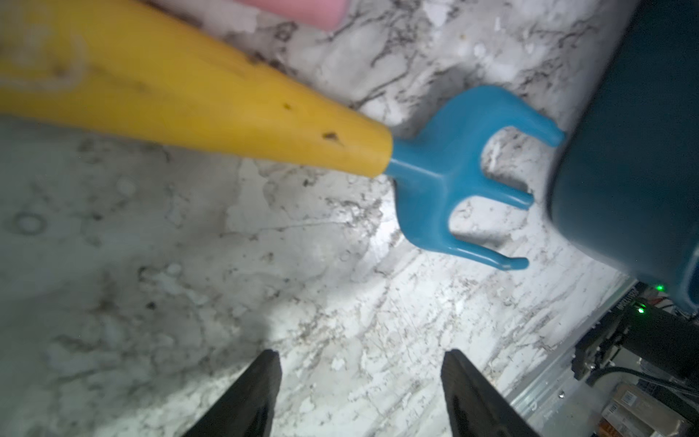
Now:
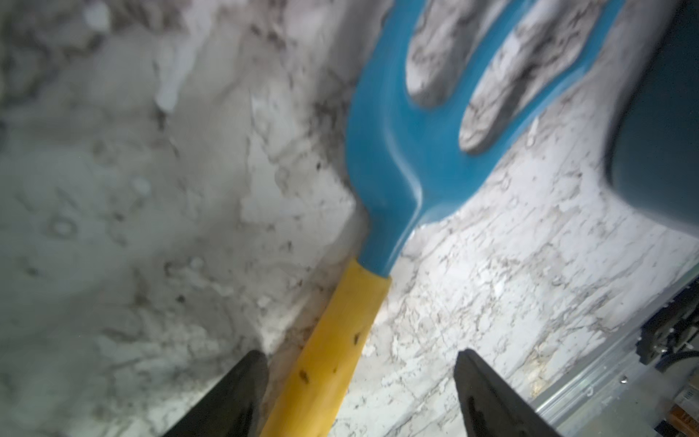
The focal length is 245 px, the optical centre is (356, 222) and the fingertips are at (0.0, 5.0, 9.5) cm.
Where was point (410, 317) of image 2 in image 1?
[380, 331]
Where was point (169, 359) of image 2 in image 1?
[128, 371]
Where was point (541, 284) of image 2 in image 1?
[495, 303]
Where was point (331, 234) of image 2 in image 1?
[311, 248]
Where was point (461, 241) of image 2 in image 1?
[429, 261]
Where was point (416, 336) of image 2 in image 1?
[384, 350]
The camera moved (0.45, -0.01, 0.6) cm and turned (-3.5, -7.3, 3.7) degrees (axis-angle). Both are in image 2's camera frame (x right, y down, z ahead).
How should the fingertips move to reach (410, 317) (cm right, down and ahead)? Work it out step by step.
Same point in image 1: (380, 331)
Lens distortion: small
With the camera's turn undone = (380, 331) rotated by (3.5, 7.3, -3.7) degrees = (418, 313)
Disparity in x = 418 - 410 = 8 px, too small to triangulate
Estimated depth ≈ 11.8 cm
Right of the camera ≈ 2.6 cm
Down from the camera ≈ 4.3 cm
From the fingertips = (right, down, depth) - fingertips = (2.6, 4.3, 11.8) - (0.0, 5.0, 9.5) = (2.6, -0.7, 2.3) cm
Between the fingers? no
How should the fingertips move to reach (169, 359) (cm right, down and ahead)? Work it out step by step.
Same point in image 1: (128, 371)
Lens distortion: small
With the camera's turn undone = (128, 371) rotated by (3.5, 7.3, -3.7) degrees = (194, 350)
Disparity in x = 194 - 169 = 25 px
Pixels from centre = 194 - 356 = -162 px
Depth = (focal length · move right - pixels from centre · move ahead) / disparity = (245 · 0.45 - (-162) · 0.6) / 25 = (110.25 - (-97.2)) / 25 = 207.45 / 25 = 8.3 cm
Right of the camera ≈ -6.4 cm
Down from the camera ≈ 4.4 cm
From the fingertips = (right, down, depth) - fingertips = (-6.4, 4.4, 8.3) - (0.0, 5.0, 9.5) = (-6.4, -0.6, -1.2) cm
Between the fingers? no
